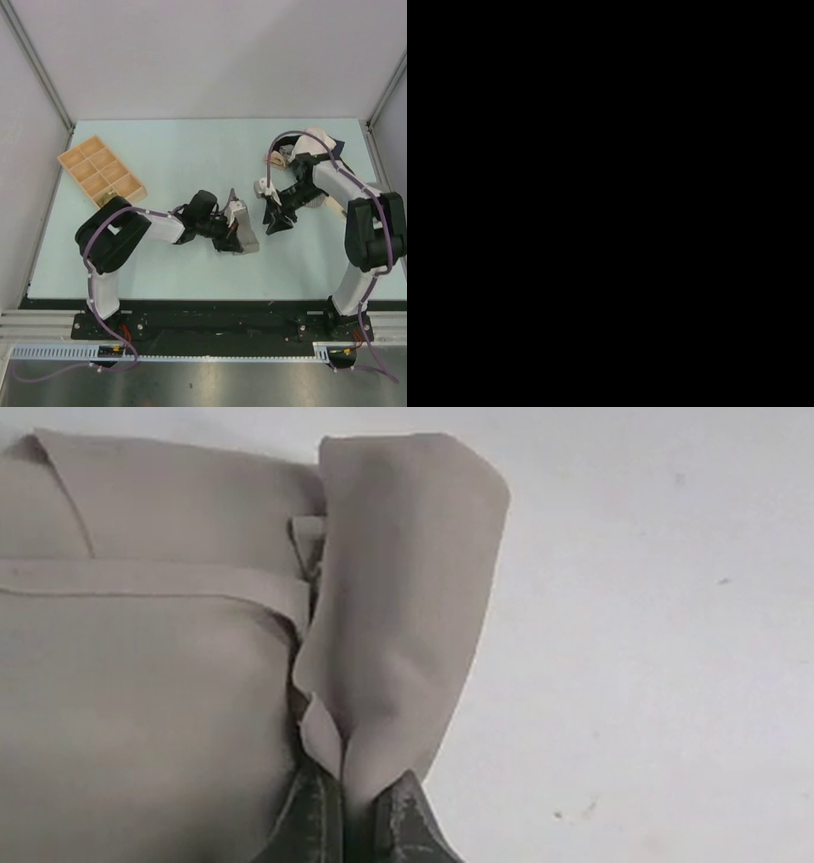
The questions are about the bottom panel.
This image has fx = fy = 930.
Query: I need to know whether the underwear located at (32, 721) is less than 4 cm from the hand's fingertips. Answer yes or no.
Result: No
